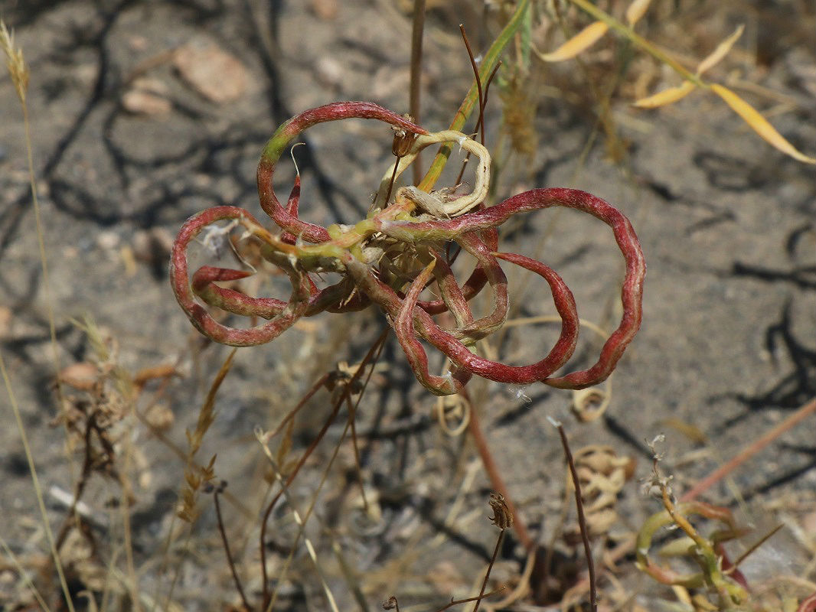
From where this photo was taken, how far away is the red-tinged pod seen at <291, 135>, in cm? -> approximately 14 centimeters
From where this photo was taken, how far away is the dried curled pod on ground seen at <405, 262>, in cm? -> approximately 14 centimeters
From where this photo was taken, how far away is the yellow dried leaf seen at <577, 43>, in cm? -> approximately 19 centimeters
